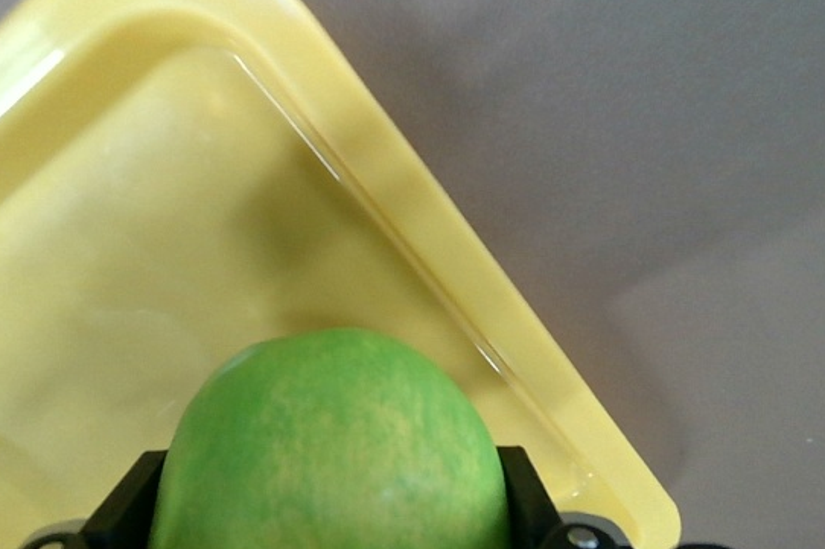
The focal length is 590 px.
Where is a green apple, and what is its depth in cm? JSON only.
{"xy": [334, 481], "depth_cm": 11.0}
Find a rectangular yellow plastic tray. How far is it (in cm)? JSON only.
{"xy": [154, 181], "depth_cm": 16.0}
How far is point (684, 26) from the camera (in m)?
0.149
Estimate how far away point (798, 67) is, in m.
0.156
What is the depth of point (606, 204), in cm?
17.3
